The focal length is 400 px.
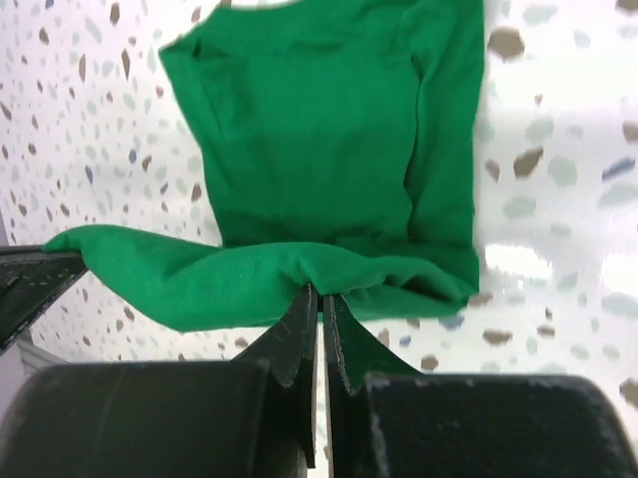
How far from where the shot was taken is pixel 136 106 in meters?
0.40

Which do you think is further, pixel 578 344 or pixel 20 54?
pixel 20 54

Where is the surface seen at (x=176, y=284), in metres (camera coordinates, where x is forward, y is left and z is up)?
(0.182, 0.065, -0.021)

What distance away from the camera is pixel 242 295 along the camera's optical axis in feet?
0.54

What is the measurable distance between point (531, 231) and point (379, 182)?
103mm

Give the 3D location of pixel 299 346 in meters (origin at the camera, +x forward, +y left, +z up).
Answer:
(0.087, 0.004, -0.023)

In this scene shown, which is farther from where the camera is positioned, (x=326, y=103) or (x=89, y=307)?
(x=89, y=307)

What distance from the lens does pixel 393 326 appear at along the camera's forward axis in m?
0.32

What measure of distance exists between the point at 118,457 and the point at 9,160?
689 millimetres

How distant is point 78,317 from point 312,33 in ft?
1.69

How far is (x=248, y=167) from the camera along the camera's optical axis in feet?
1.10

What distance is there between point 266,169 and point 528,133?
0.634 ft

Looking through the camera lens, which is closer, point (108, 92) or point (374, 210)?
point (374, 210)

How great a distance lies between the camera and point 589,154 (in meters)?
0.22

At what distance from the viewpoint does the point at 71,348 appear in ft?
2.00

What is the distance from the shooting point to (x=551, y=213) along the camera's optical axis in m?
0.24

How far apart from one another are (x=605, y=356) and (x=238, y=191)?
29.4cm

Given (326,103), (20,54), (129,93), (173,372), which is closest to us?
(173,372)

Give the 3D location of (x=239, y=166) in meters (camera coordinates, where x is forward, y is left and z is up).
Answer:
(0.341, 0.067, 0.062)

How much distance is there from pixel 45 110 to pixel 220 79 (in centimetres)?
29.7

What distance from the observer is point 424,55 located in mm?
247

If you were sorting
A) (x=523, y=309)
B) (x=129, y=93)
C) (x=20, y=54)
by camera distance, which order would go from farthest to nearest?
(x=20, y=54), (x=129, y=93), (x=523, y=309)

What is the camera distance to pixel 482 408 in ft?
0.10
